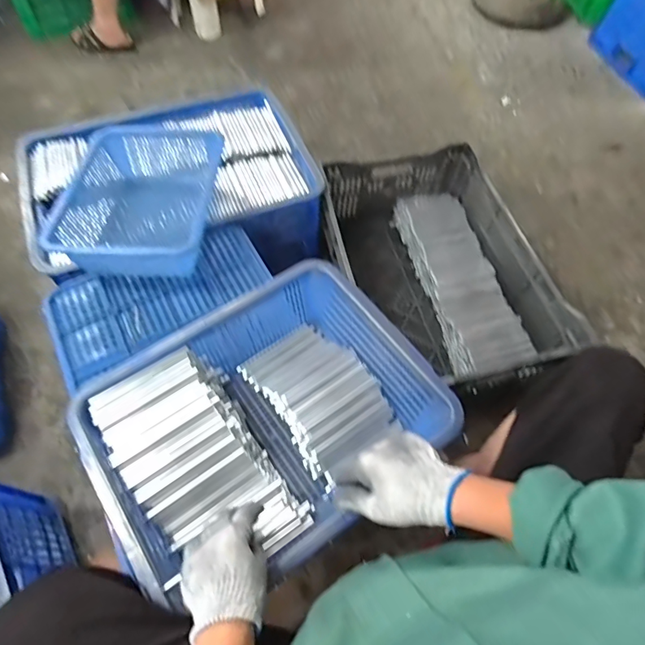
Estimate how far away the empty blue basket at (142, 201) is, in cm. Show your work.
Opposite edges: (46, 218), (208, 218)
Real span ≈ 32.3 cm
Span in pixels = 208 - 46 = 162 px
Focal length ≈ 450 px
Depth = focal length · real span / span in pixels = 450 · 32.3 / 162 = 89.7 cm
